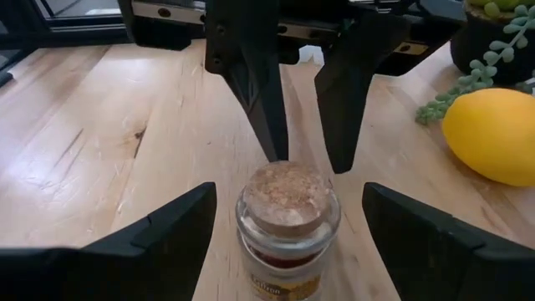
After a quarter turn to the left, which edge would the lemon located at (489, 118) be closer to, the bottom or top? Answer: top
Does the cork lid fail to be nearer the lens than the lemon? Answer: no
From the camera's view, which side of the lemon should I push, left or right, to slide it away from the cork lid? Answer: left
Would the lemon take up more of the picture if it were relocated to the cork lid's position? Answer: yes
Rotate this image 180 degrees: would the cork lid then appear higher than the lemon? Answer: yes
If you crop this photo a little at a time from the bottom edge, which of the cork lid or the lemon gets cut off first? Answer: the cork lid
